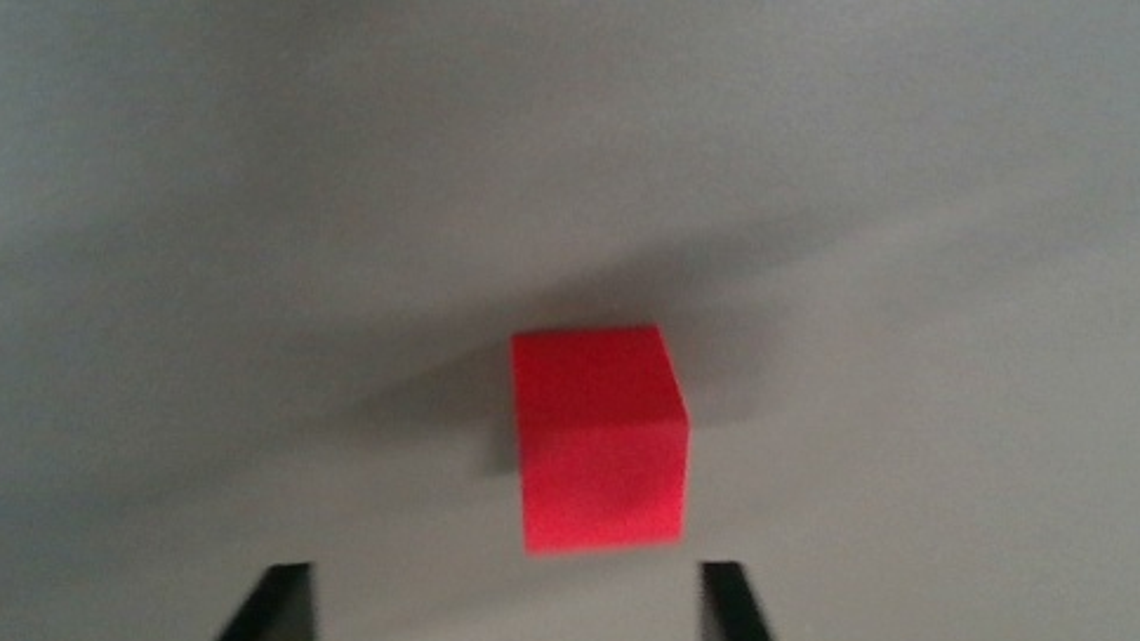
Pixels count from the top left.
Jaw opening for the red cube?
3.3 centimeters
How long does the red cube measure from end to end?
4.8 centimeters
